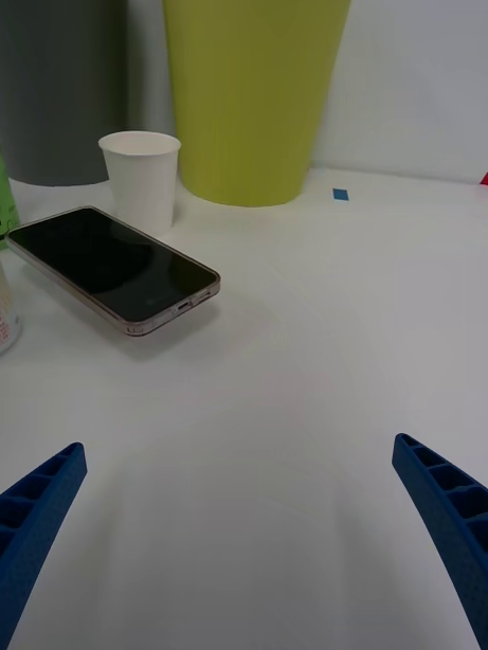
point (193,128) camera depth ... 0.44 m
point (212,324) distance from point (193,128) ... 0.25 m
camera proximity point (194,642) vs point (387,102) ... point (194,642)
